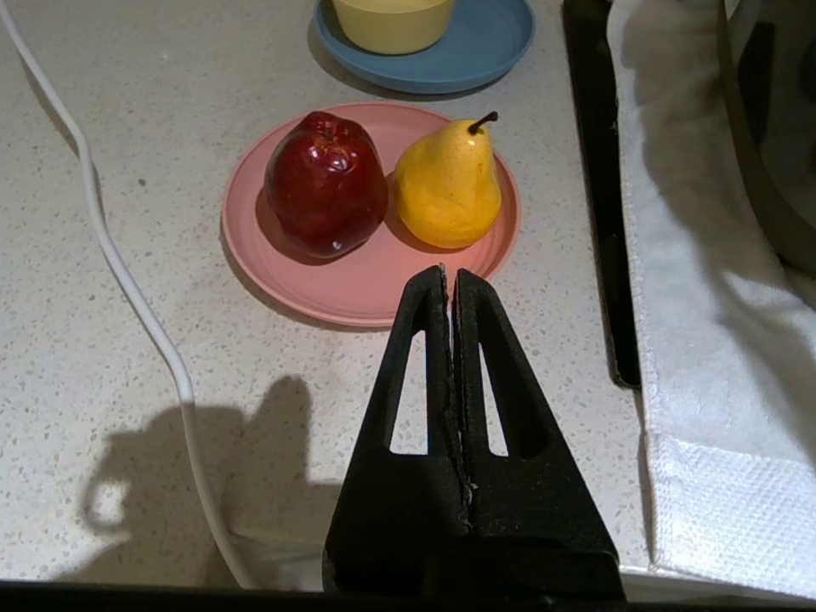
Which direction, left or right, in the image should the red apple be carried to place it onto the black strip?
right

A tight bounding box around the black strip must grow to also include the red apple. Which side edge has to be pushed outward, the left or right one?
left

